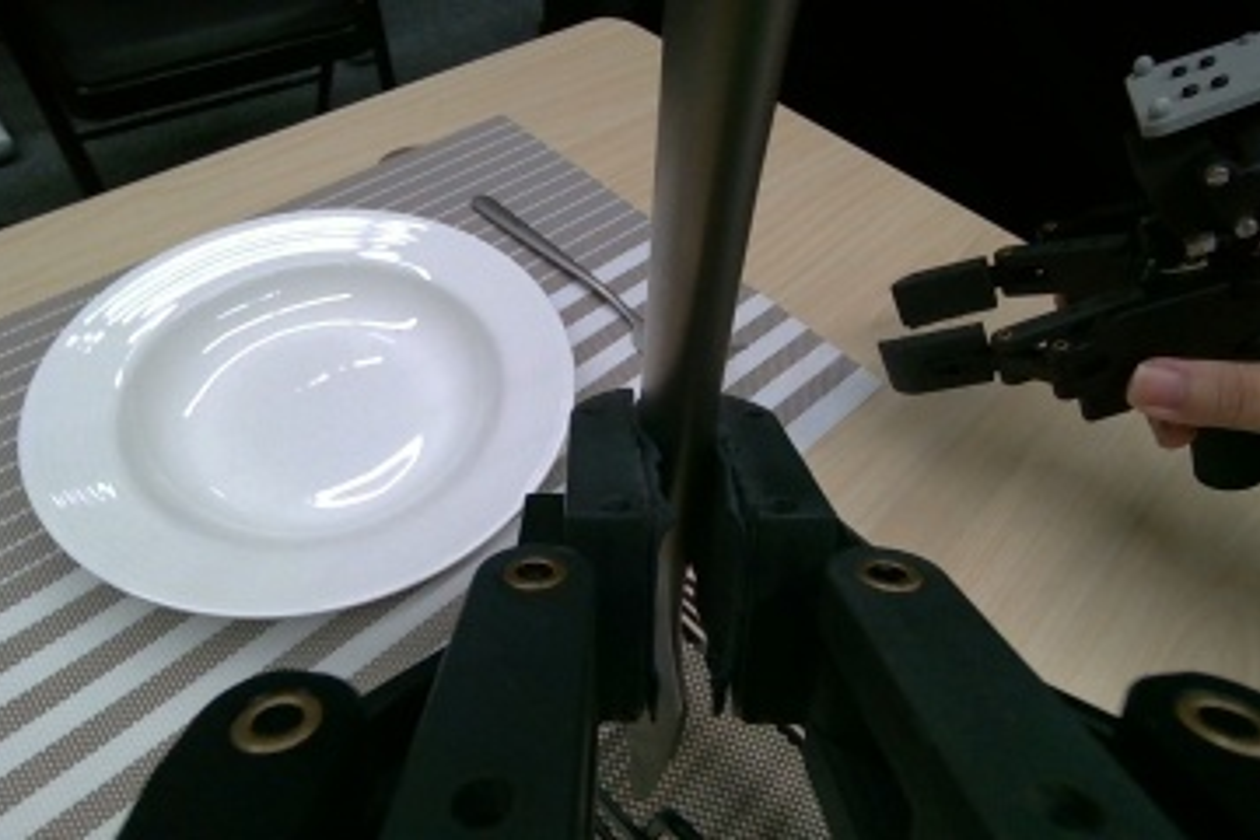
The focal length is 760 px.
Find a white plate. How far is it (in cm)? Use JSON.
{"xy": [285, 404], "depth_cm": 33.2}
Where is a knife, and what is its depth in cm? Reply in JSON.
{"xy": [705, 225], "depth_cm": 7.4}
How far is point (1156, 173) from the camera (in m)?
0.245
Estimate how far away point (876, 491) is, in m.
0.340
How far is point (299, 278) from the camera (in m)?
0.356
